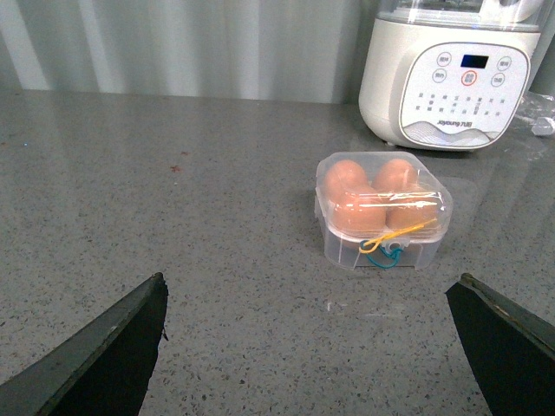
Which is nearest the camera out of the point at (122, 221) and the box seen at (425, 250)? Answer: The box seen at (425, 250).
Which is nearest the camera out of the point at (551, 121) and the point at (380, 187)? Answer: The point at (380, 187).
Which is nearest the camera out of the point at (425, 232) and the point at (477, 299)? Answer: The point at (477, 299).
Which is nearest the camera out of the point at (173, 80) and the point at (141, 314)? Answer: The point at (141, 314).
